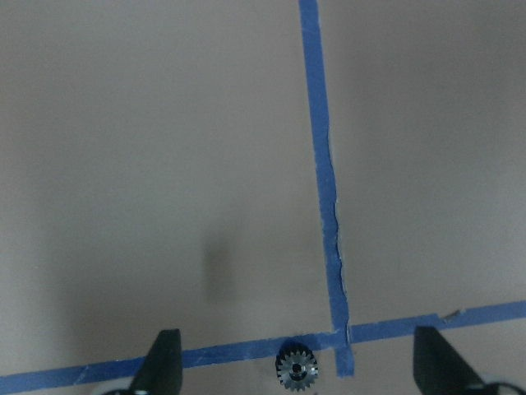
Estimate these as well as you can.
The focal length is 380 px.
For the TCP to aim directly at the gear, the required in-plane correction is 0.004 meters to the right and 0.035 meters down.
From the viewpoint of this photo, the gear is 0.201 meters away.
